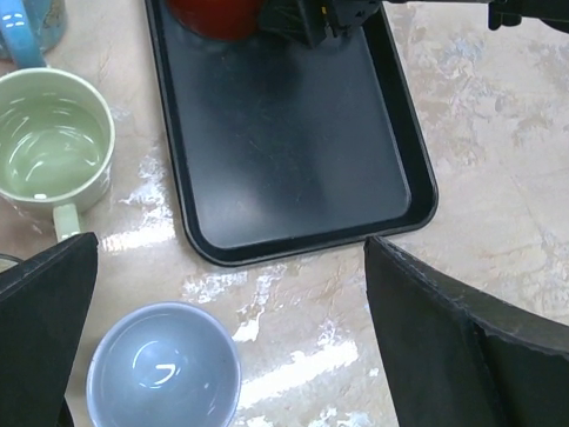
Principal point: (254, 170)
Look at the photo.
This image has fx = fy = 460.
<question>pos of the green mug relative to cam, x right, y down, z forward, in inches</question>
<answer>-6.4, -1.3, 13.5</answer>
<question>Work out the vector from the gripper's fingertips to the pale blue cup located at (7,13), giving x, y, z in inches along the camera axes x right, y down, z forward.</question>
<answer>-5.6, -4.8, 5.1</answer>
